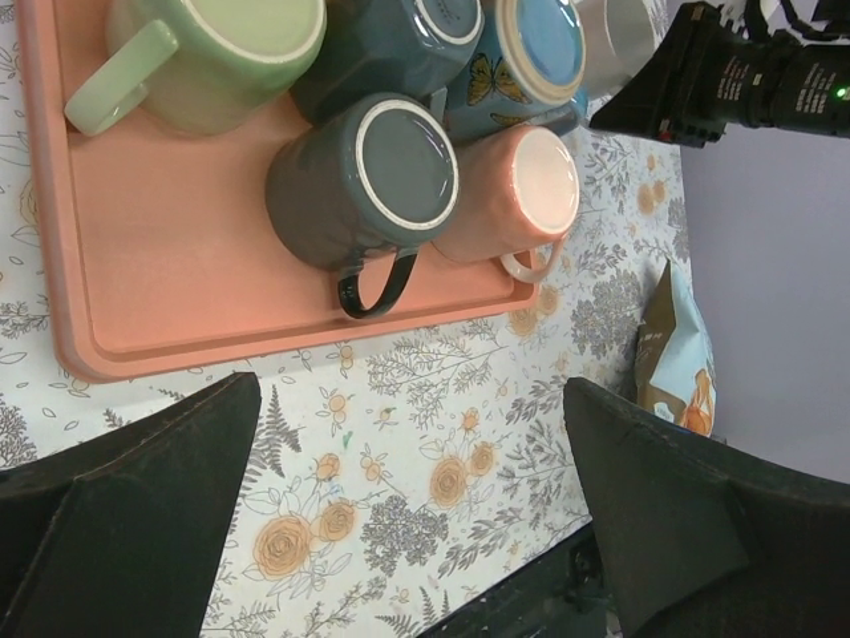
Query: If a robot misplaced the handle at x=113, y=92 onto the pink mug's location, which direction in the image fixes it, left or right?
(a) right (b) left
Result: (b)
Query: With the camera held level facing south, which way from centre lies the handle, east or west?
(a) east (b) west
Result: (a)
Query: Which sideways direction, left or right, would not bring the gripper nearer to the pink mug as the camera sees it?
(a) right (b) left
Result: (b)
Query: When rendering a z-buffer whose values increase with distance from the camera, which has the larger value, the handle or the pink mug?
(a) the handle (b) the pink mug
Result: (b)
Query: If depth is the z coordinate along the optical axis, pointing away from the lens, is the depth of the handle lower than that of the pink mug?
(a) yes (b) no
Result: (a)
